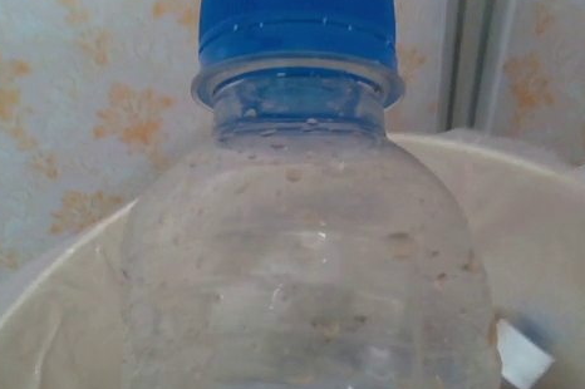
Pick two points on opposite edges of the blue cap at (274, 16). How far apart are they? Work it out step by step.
True span ≈ 3.2 cm
Endpoints: (201, 16), (394, 16)
Span in the image = 394 − 201 = 193 px
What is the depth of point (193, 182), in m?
0.076
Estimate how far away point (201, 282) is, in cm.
6.5
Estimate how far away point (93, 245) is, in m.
0.192
